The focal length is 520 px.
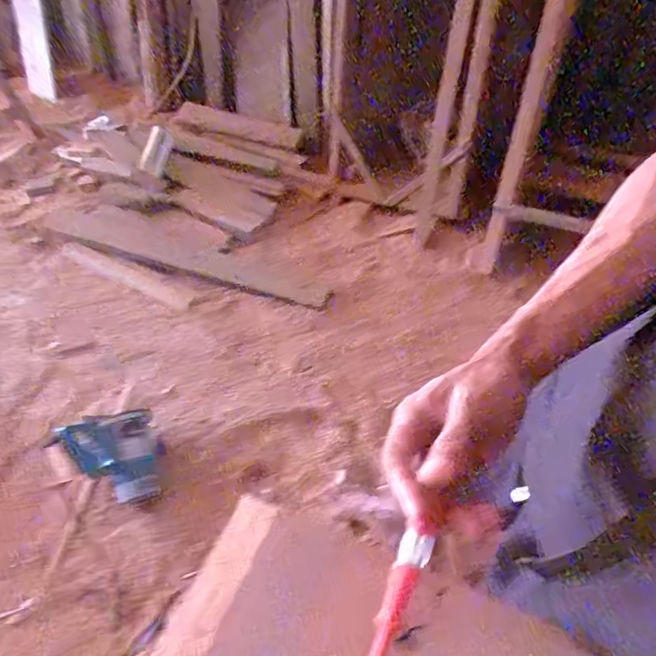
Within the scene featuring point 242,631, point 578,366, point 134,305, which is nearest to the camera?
point 578,366

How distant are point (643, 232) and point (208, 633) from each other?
466 mm

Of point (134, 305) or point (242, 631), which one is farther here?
point (134, 305)

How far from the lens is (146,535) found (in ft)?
4.337

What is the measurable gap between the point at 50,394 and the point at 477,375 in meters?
1.791

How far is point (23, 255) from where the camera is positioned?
1.879 metres

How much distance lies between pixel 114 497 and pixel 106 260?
102.5 cm

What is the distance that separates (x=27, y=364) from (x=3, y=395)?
12.0 centimetres

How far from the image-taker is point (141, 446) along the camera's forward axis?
139.2 centimetres

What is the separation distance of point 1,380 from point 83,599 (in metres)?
0.827

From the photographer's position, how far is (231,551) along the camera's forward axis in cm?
49.7

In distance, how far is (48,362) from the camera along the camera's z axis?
1.774 meters

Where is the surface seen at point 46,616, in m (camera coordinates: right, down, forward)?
(-0.655, 0.671, 1.216)

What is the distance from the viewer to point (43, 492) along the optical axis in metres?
1.374

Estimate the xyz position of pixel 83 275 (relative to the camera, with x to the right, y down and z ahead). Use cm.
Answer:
(-98.6, -21.0, 210.9)

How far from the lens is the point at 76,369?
1.817 meters

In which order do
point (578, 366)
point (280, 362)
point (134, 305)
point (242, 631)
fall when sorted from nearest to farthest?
point (578, 366), point (242, 631), point (280, 362), point (134, 305)

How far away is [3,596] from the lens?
4.099 feet

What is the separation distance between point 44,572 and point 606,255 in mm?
1429

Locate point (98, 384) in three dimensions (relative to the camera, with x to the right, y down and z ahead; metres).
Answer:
(-0.805, 0.199, 1.839)

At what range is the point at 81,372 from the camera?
182.7 cm

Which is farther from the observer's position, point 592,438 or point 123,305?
point 123,305

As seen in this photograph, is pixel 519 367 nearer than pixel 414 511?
No
